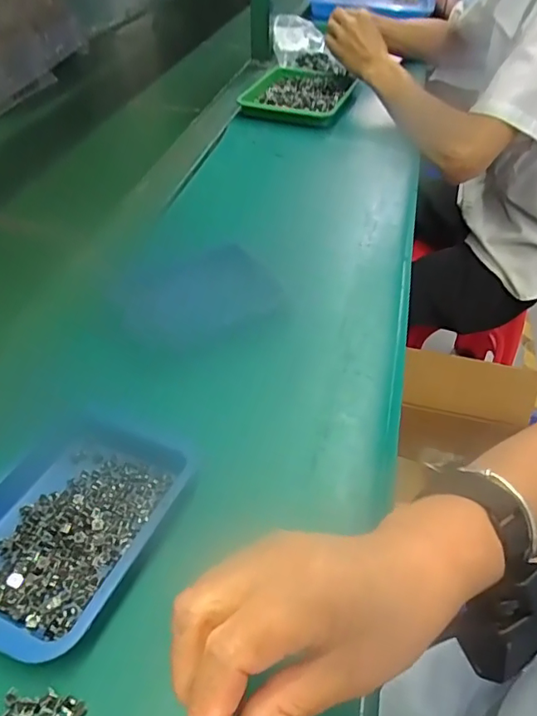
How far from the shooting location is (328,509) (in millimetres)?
350

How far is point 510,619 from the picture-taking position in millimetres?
239

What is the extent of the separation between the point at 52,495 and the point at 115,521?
52 mm

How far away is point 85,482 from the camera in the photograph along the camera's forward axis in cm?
35.8

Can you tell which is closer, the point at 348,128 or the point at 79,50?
the point at 348,128

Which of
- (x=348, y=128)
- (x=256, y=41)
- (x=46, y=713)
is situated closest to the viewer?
(x=46, y=713)

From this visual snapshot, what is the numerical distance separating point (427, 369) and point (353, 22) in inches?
25.64

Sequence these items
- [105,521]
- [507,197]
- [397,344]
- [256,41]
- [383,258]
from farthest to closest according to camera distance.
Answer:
1. [256,41]
2. [507,197]
3. [383,258]
4. [397,344]
5. [105,521]

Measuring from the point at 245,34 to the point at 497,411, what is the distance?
1.002 metres

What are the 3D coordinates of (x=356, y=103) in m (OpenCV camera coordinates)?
(0.159, -0.457, 0.942)

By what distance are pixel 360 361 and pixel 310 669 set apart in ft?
0.973

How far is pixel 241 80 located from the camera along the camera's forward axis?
110.8 cm

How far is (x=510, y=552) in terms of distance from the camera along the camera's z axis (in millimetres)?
250

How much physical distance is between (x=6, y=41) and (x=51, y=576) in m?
0.952

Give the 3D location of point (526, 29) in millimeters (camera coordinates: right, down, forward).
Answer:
(364, -461, 734)

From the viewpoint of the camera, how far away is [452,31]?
103.6 cm

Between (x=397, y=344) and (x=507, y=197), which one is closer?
(x=397, y=344)

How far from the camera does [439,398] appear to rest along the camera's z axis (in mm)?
1108

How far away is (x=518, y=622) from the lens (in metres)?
0.237

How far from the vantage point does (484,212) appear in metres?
1.007

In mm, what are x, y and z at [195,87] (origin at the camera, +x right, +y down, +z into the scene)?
(-167, -620, 1219)

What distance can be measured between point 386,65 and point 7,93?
0.636 meters

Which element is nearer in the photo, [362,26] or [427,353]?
[362,26]
